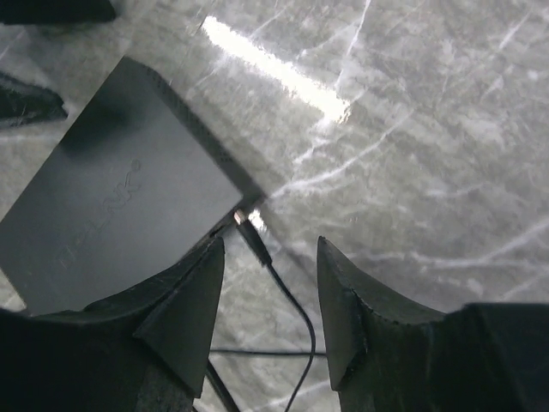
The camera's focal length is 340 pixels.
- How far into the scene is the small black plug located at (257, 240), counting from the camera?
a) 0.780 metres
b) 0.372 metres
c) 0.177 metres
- c
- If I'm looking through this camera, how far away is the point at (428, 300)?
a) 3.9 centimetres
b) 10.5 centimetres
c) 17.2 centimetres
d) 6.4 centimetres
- c
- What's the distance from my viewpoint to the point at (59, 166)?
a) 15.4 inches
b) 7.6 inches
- b
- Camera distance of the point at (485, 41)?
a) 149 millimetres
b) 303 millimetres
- a
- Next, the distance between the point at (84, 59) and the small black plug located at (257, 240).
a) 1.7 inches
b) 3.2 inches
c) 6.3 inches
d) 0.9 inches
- c
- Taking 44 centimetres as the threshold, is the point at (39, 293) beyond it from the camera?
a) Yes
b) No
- b
